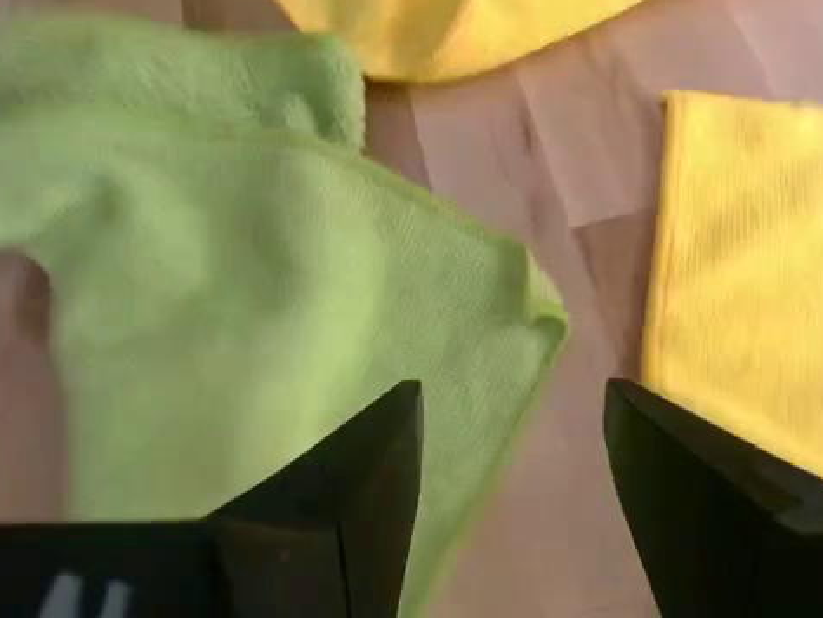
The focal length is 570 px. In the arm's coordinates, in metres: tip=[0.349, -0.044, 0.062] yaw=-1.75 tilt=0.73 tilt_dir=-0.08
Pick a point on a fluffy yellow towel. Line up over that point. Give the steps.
Fluffy yellow towel: at (427, 37)
Spot straight below the gripper: (517, 451)
Offset right in the picture ≈ -0.030 m
Offset up in the picture ≈ 0.157 m
Picture right, in the arm's axes = (cos(yaw), sin(yaw)) = (cos(-1.75), sin(-1.75)) = (-0.178, -0.984)
Picture up, in the arm's axes = (-sin(yaw), cos(yaw)) = (0.984, -0.178)
Move = offset right · picture right + offset up · picture up = -0.030 · (-0.178, -0.984) + 0.157 · (0.984, -0.178) = (0.160, 0.002) m
New position = tip + move = (0.349, -0.044) + (0.160, 0.002) = (0.509, -0.042) m
Distance to move = √(0.160² + 0.002²) = 0.160 m
Lined up to begin with (within 0.02 m)? 0.160 ≥ 0.02, so no
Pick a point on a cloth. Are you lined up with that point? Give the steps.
Cloth: at (131, 148)
Spot straight below the gripper: (517, 451)
Offset right in the picture ≈ -0.144 m
Offset up in the picture ≈ 0.112 m
Picture right, in the arm's axes = (cos(yaw), sin(yaw)) = (cos(-1.75), sin(-1.75)) = (-0.178, -0.984)
Picture up, in the arm's axes = (-sin(yaw), cos(yaw)) = (0.984, -0.178)
Move = offset right · picture right + offset up · picture up = -0.144 · (-0.178, -0.984) + 0.112 · (0.984, -0.178) = (0.136, 0.122) m
New position = tip + move = (0.349, -0.044) + (0.136, 0.122) = (0.485, 0.078) m
Distance to move = √(0.136² + 0.122²) = 0.183 m
Lined up (within 0.02 m)? 0.183 ≥ 0.02, so no
